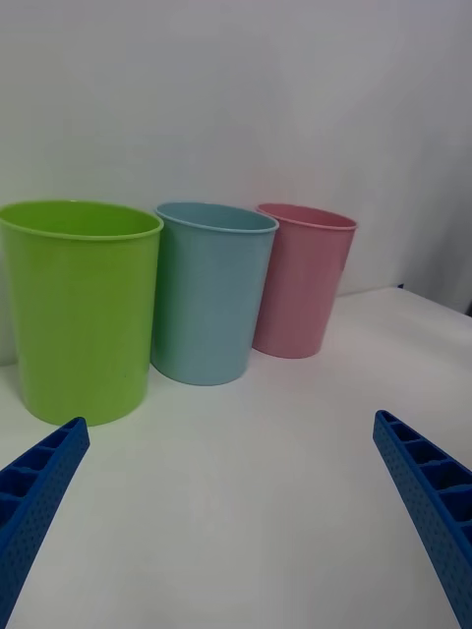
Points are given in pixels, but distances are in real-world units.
Q1. How far do you reckon the spot at 442,222 is from the spot at 120,463? A rough figure will do. Reply in plain English.
A1. The Euclidean distance from the spot at 442,222 to the spot at 120,463 measures 1098 millimeters.

Q2. If I'm looking through this camera, how far away is the spot at 197,201? A rough figure will do. Reply in plain English.
A2. The estimated depth of the spot at 197,201 from the camera is 595 millimeters.

Q3. Checking: how far is the spot at 266,130 from my camera right now? A rough figure will do. Reply in plain English.
A3. The distance from the camera to the spot at 266,130 is 619 millimeters.

Q4. How far is the spot at 281,194 from where the picture was taken? A rough figure will do. Reply in plain English.
A4. Along the camera's viewing axis, the spot at 281,194 is 693 millimeters out.

Q5. how far between the spot at 281,194 and the spot at 445,256
A rough figure will do. Reply in plain English.
A5. The estimated distance from the spot at 445,256 to the spot at 281,194 is 806 millimeters.

Q6. Now find how far the spot at 266,130 is from the spot at 149,265. A rough figure will do. Reply in plain English.
A6. The Euclidean distance from the spot at 149,265 to the spot at 266,130 measures 352 millimeters.

Q7. From the camera, how far is the spot at 120,463? A rough figure will do. Reply in plain English.
A7. The range from the camera to the spot at 120,463 is 401 millimeters.

